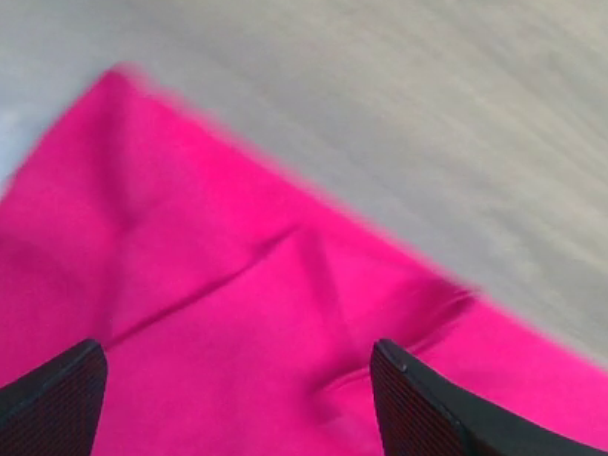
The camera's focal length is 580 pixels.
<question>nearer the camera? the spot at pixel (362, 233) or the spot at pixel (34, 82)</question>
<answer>spot at pixel (34, 82)</answer>
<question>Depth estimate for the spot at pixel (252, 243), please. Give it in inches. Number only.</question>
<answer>9.9</answer>
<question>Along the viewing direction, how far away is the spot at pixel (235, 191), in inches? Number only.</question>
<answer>9.9</answer>
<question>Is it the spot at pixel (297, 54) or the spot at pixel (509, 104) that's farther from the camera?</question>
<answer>spot at pixel (509, 104)</answer>
